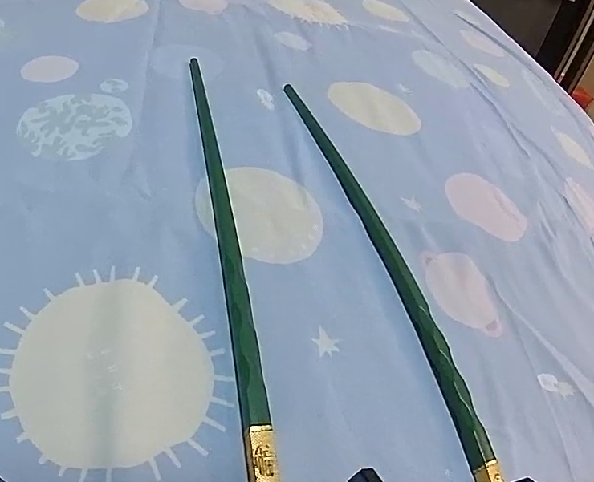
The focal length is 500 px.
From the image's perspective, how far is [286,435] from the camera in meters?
0.133

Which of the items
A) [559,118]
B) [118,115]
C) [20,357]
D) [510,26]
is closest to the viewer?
[20,357]

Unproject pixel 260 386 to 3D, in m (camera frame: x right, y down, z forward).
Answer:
(-0.010, 0.042, 0.139)

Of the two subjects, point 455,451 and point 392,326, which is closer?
point 455,451

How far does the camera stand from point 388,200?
21.7cm

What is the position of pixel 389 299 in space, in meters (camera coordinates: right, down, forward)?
(0.034, 0.020, 0.179)

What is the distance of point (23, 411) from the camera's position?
0.374ft

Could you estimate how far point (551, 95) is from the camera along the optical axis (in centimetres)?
41.5

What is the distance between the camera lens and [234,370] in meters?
0.142

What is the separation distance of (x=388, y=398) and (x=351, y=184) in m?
0.096

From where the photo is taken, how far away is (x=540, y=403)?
17.1 centimetres

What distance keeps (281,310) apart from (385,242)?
5.8 cm

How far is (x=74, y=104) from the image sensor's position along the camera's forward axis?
207 mm

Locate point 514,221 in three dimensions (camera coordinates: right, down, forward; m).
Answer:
(0.114, -0.014, 0.241)

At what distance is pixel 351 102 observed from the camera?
0.881 ft

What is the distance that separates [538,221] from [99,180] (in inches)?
8.63

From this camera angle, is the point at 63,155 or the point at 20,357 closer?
the point at 20,357

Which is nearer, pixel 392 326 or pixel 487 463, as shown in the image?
pixel 487 463

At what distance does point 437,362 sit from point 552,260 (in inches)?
4.40

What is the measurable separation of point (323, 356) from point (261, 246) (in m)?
0.046

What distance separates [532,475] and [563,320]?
0.271 ft

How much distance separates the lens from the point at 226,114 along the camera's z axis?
0.228 metres

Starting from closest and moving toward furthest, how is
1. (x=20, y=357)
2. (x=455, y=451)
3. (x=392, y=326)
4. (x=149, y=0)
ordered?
(x=20, y=357) < (x=455, y=451) < (x=392, y=326) < (x=149, y=0)
